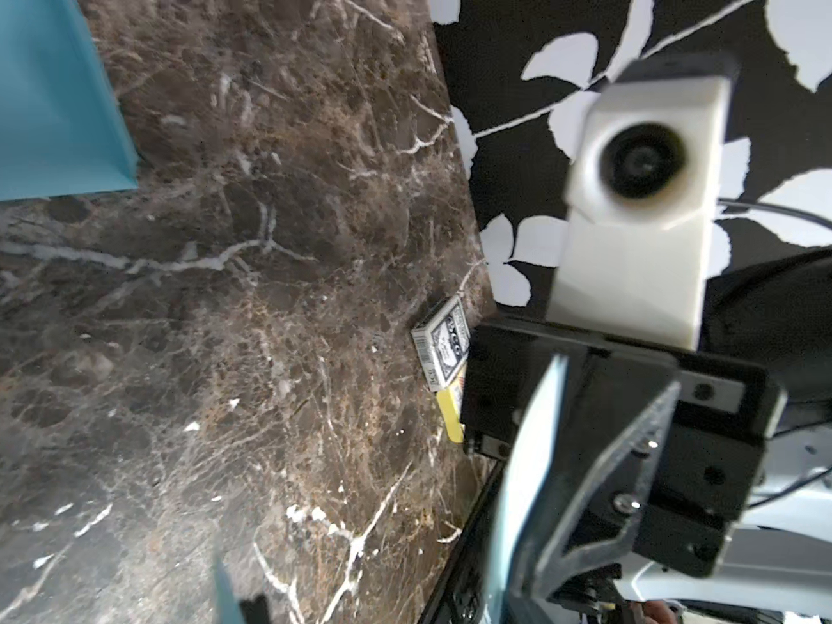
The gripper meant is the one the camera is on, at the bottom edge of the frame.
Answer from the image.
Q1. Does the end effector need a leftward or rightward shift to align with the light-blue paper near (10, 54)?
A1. left

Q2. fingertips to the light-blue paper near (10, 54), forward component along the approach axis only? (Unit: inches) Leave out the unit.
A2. 6.1

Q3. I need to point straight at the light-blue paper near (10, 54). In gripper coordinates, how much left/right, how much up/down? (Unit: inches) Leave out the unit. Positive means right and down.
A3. [-6.2, -4.7]

